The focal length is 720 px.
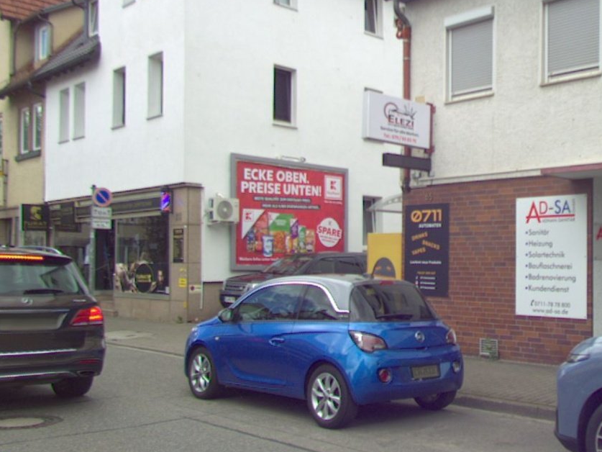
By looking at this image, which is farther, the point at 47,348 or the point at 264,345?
the point at 264,345

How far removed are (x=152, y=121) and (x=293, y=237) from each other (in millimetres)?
4476

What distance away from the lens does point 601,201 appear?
9.42 metres

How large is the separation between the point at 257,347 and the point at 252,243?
10.9m

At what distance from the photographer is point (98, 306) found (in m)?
7.42

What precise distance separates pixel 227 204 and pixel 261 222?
1400 millimetres

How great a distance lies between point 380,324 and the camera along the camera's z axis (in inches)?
272

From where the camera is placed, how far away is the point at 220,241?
18210mm

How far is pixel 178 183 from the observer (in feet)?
59.2

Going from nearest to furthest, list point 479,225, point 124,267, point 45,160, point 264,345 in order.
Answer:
point 264,345
point 479,225
point 124,267
point 45,160

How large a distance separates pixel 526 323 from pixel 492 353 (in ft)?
2.18

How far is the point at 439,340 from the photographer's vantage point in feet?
23.9

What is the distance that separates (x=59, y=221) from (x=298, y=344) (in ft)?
59.2

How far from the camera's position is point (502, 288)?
10.5 m

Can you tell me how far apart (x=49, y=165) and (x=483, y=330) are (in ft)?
56.7

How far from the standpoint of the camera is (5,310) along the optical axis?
7025 millimetres

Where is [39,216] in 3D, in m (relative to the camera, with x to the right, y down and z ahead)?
(-7.86, -0.26, 24.03)

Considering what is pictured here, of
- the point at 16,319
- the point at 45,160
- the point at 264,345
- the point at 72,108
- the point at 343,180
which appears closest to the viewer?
the point at 16,319

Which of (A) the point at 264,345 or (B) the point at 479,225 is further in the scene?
(B) the point at 479,225

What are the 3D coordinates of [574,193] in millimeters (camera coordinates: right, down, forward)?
(3787, -454, 9530)

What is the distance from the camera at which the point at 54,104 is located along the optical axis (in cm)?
2396

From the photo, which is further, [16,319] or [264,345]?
[264,345]

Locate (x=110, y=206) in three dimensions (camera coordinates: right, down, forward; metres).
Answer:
(-4.17, -0.41, 17.32)
